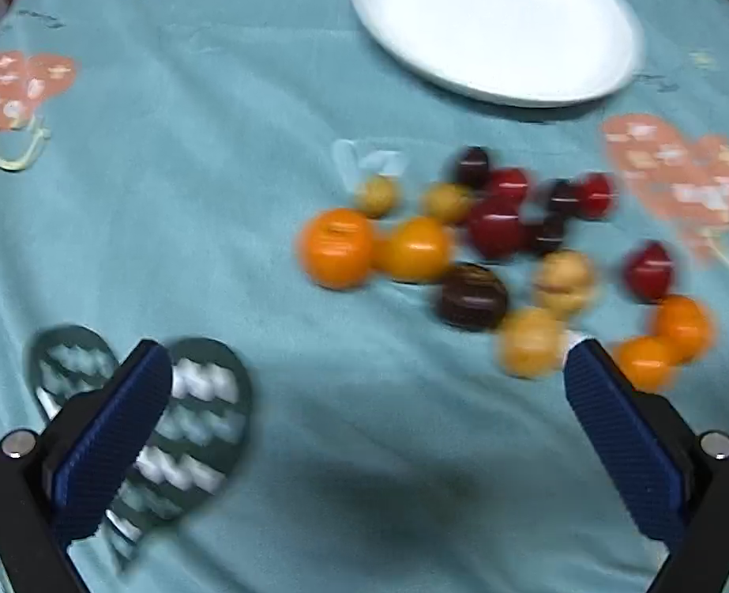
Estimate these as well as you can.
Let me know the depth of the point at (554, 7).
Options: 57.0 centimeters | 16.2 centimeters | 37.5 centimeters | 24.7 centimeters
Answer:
37.5 centimeters
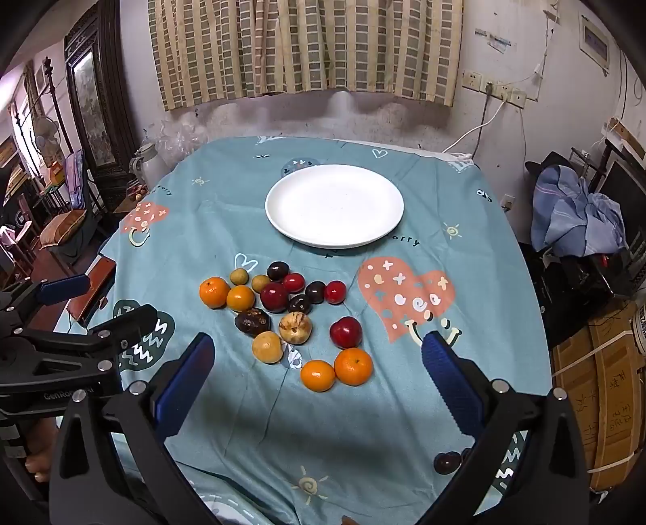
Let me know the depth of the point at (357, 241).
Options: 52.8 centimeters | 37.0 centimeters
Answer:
37.0 centimeters
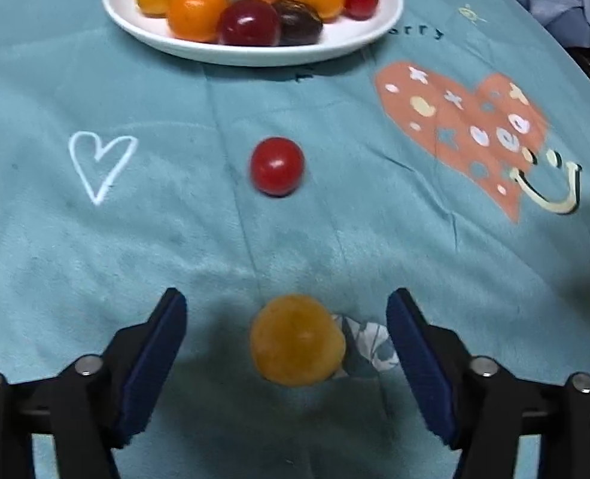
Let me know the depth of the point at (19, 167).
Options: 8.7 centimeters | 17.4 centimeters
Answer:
17.4 centimeters
